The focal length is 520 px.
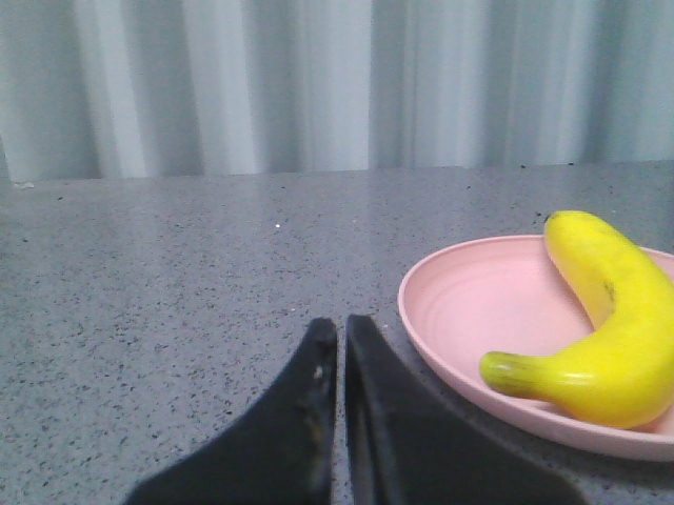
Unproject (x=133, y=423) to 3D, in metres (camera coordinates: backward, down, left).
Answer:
(-0.243, 0.089, 0.095)

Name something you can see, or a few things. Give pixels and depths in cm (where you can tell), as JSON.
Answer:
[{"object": "banana", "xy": [605, 317]}, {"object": "pink plate", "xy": [462, 317], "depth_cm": 32.0}]

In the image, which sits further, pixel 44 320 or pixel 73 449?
pixel 44 320

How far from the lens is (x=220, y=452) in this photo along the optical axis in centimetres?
6.1

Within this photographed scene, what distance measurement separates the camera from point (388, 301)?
13.87 inches

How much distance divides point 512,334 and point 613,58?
0.513 m

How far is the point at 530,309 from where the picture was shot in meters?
0.330

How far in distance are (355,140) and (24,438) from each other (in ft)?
1.770

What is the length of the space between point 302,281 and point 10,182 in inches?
18.86

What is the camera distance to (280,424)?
69 mm

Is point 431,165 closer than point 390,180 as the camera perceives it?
No

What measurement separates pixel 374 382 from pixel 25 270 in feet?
1.328

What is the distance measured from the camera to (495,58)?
0.661 m

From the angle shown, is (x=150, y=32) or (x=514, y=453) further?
(x=150, y=32)

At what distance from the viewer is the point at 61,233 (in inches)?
18.95

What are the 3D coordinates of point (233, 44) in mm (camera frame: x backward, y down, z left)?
(-653, -234, 131)

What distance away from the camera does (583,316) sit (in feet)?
1.058

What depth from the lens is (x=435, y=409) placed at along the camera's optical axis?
2.93 inches
